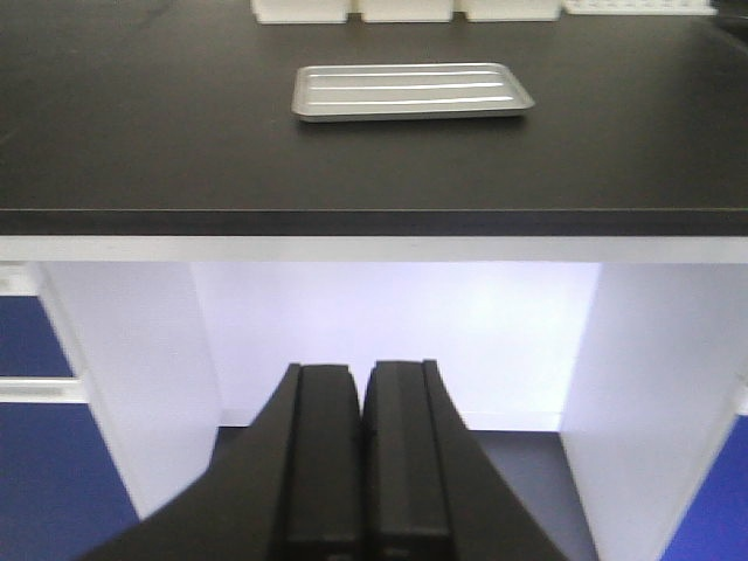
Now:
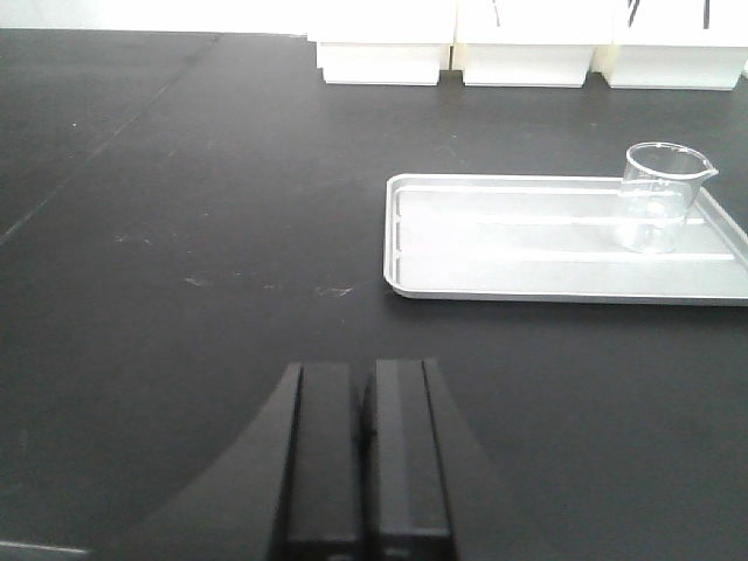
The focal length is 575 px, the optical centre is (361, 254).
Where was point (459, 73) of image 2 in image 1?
[360, 14]
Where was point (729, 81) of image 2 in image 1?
[552, 15]
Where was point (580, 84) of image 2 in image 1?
[448, 20]
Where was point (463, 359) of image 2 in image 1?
[339, 144]
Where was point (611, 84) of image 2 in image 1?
[469, 19]
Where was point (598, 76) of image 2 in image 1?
[461, 14]
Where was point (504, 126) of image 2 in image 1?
[389, 44]
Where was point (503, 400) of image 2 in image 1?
[359, 157]
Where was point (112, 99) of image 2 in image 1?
[97, 37]
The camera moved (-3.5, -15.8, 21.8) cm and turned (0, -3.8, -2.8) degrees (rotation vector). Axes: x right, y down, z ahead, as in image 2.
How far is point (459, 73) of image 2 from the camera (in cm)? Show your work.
Same point in image 1: (360, 14)
Lens distortion: small
With the camera's turn undone = (360, 14) rotated by (0, 3.8, 2.8) degrees = (410, 15)
Shift in y = 15 - 73 = -58 px
Pixels from centre = 15 - 254 = -239 px
Depth = (focal length · move down - pixels from centre · move ahead) / shift = (575 · (-15.8) - (-239) · 21.8) / (-58) = (-9085 - (-5210.2)) / (-58) = -3874.8 / (-58) = 66.8 cm
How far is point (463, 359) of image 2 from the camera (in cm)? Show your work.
Same point in image 1: (339, 144)
Lens distortion: small
With the camera's turn undone = (339, 144) rotated by (0, 3.8, 2.8) degrees = (383, 144)
Shift in y = 144 - 359 = -215 px
Pixels from centre = 144 - 254 = -110 px
Depth = (focal length · move down - pixels from centre · move ahead) / shift = (575 · (-15.8) - (-110) · 21.8) / (-215) = (-9085 - (-2398)) / (-215) = -6687 / (-215) = 31.1 cm
